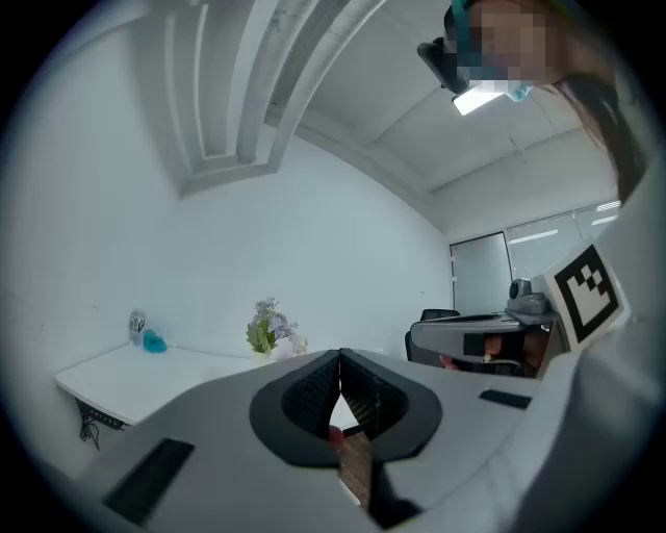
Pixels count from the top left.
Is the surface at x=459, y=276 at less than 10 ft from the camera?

yes

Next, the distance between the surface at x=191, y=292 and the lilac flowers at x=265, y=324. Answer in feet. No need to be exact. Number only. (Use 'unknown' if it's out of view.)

2

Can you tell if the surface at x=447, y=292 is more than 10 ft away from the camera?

no

